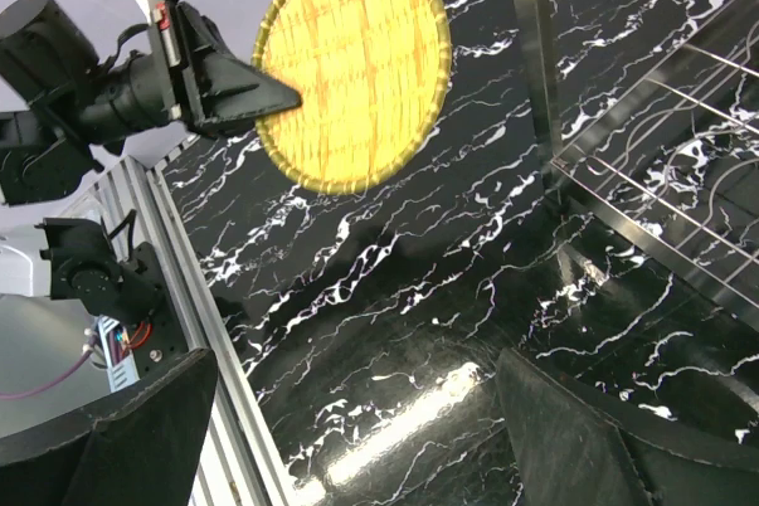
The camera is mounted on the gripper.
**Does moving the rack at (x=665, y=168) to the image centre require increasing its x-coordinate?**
No

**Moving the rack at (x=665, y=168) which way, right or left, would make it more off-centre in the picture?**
Right

